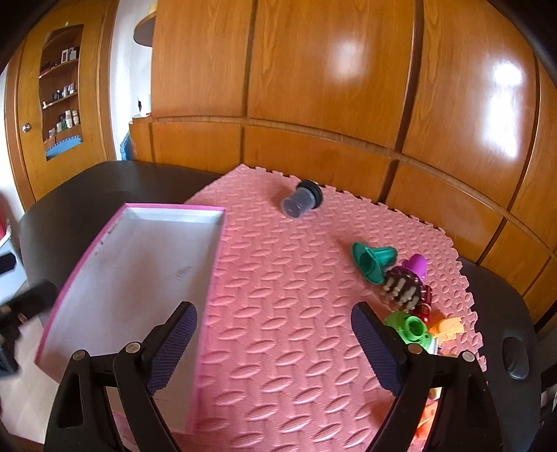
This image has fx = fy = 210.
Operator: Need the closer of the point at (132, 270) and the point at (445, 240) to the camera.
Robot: the point at (132, 270)
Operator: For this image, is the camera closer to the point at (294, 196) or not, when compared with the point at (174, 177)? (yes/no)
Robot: yes
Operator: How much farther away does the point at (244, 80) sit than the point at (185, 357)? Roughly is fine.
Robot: 242 millimetres
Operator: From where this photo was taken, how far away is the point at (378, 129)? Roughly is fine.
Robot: 382 millimetres
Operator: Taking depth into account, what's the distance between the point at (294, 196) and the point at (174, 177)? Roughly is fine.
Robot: 391 millimetres
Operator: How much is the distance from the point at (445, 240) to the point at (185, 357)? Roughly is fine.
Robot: 564 millimetres
